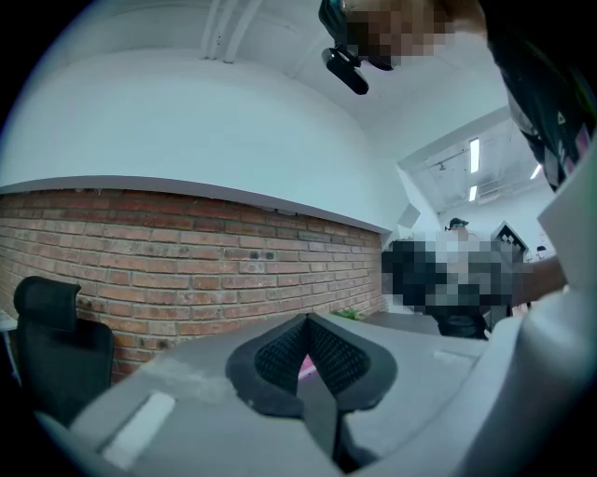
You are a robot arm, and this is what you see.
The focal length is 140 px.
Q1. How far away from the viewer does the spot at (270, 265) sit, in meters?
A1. 0.619 m

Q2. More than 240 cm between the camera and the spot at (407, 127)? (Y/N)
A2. N

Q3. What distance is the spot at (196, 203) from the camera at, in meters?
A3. 0.501 m

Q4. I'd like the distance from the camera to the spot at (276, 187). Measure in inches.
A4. 22.4 in

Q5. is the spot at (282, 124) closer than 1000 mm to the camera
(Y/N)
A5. Y

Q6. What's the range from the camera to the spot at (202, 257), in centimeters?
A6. 47.8 cm

